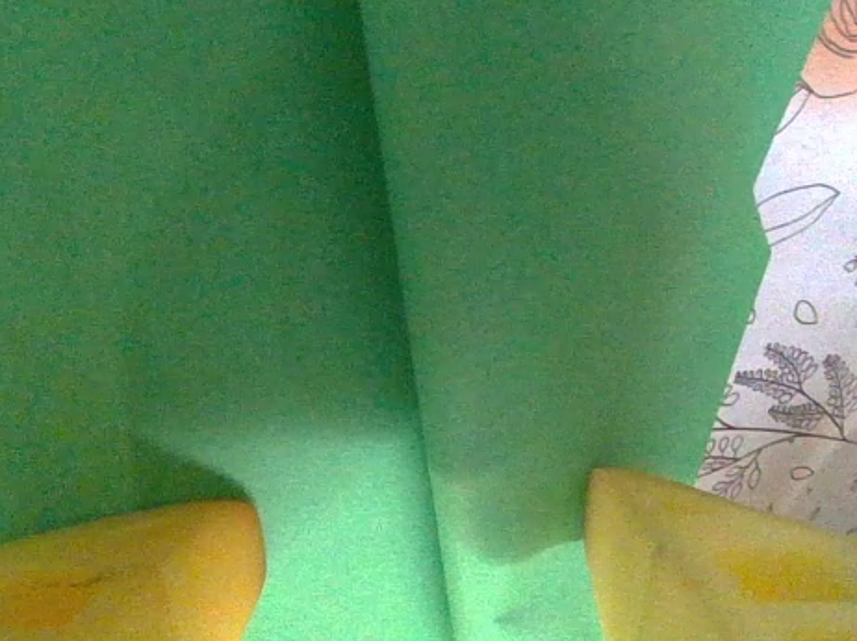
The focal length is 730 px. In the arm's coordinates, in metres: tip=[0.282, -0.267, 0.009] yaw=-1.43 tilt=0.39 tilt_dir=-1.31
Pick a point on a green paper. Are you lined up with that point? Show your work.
Green paper: at (153, 78)
Spot straight below the gripper: (406, 509)
Error right in the image ≈ -0.023 m
Error up in the image ≈ 0.058 m
Image right, in the arm's axes = (cos(yaw), sin(yaw)) = (cos(-1.43), sin(-1.43)) = (0.140, -0.990)
Image up, in the arm's axes = (-sin(yaw), cos(yaw)) = (0.990, 0.140)
Move = error right × image right + error up × image up = -0.023 × (0.140, -0.990) + 0.058 × (0.990, 0.140) = (0.054, 0.031) m
New position = tip + move = (0.282, -0.267) + (0.054, 0.031) = (0.336, -0.236) m
Distance to move = √(0.054² + 0.031²) = 0.062 m
Lined up (within 0.02 m)? 0.062 ≥ 0.02, so no
